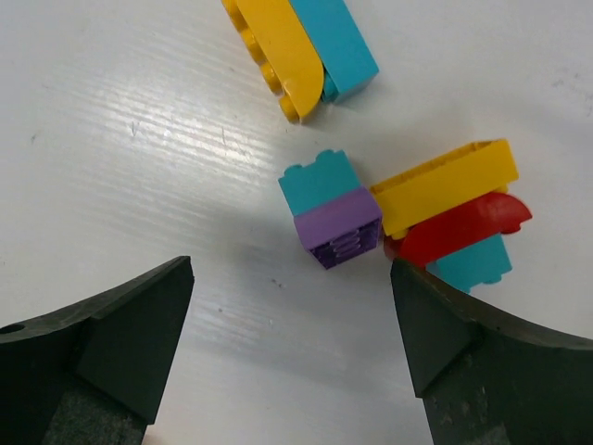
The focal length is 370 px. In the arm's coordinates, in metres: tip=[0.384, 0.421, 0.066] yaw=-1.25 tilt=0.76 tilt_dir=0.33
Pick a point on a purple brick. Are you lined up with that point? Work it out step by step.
Purple brick: pixel (338, 231)
Where the gripper would land, going straight down: (294, 247)
Error right in the image ~ 0.019 m
Error up in the image ~ 0.016 m
Image right, in the arm's axes = (cos(yaw), sin(yaw)) = (cos(-1.25), sin(-1.25)) = (0.315, -0.949)
Image up, in the arm's axes = (-sin(yaw), cos(yaw)) = (0.949, 0.315)
Move = error right * image right + error up * image up = 0.019 * (0.315, -0.949) + 0.016 * (0.949, 0.315) = (0.021, -0.013) m
New position = tip + move = (0.384, 0.421) + (0.021, -0.013) = (0.405, 0.408) m
Distance to move = sqrt(0.021**2 + (-0.013)**2) = 0.025 m
Lined up (within 0.02 m)? 0.025 >= 0.02, so no
